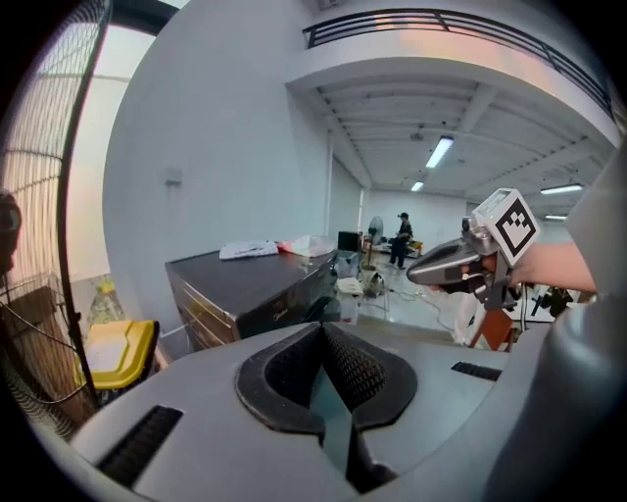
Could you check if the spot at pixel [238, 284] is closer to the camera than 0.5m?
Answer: Yes
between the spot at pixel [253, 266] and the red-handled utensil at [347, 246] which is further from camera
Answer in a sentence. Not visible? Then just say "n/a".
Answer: n/a
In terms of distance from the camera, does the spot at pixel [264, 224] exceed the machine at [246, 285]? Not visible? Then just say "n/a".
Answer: Yes
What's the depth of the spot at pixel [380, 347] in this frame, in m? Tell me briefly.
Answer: Approximately 0.065m.
